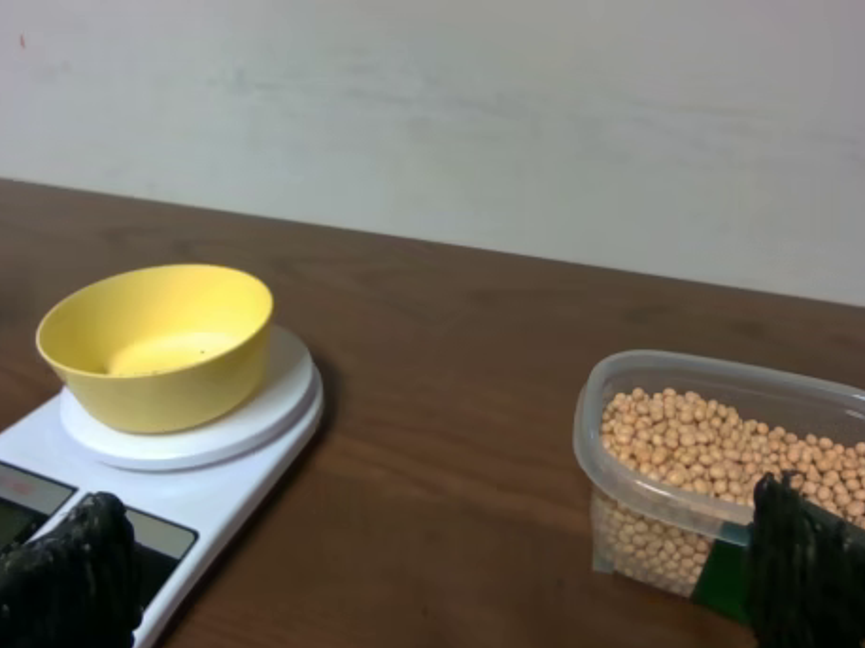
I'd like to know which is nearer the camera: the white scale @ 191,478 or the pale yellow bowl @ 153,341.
white scale
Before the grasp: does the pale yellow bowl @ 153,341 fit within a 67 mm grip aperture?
no
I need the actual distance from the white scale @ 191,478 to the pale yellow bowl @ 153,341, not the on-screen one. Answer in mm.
103
